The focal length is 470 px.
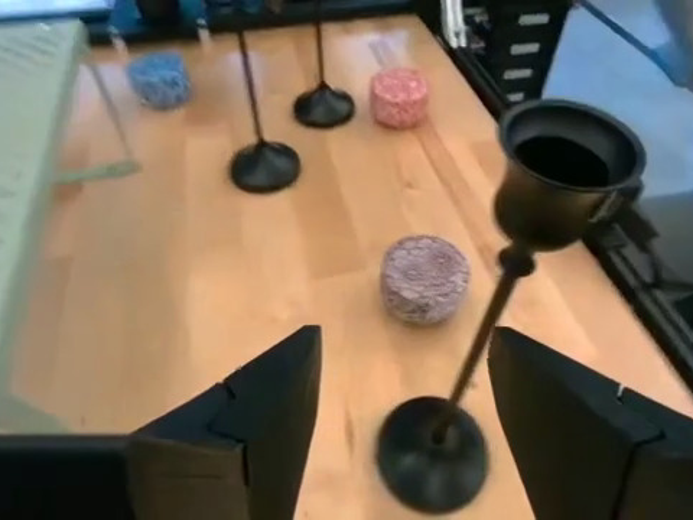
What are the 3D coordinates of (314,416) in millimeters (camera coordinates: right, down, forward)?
(-7, 32, 95)

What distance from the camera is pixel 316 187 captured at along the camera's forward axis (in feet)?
1.47

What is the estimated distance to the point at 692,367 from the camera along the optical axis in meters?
0.32

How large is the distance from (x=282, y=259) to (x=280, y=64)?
31.9 centimetres

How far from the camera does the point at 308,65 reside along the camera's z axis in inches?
23.24

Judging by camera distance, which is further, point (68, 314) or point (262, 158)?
point (262, 158)

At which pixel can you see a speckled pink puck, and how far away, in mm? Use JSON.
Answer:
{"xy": [425, 278], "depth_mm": 327}

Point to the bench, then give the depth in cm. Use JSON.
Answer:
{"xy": [184, 275], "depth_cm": 38.1}

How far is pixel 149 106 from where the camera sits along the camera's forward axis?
0.53 metres

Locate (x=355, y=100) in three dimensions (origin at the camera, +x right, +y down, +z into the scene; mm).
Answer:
(11, -184, 540)

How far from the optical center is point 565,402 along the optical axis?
0.07 metres

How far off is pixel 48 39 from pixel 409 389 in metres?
0.36

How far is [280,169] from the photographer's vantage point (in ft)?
1.46

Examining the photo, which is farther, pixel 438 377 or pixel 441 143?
pixel 441 143

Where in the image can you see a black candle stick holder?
(501, 302)

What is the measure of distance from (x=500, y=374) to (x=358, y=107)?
0.48 meters

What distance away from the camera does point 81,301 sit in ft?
1.20

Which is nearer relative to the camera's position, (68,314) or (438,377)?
(438,377)

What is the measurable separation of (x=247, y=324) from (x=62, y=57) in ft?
0.74

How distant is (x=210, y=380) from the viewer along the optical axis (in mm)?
323
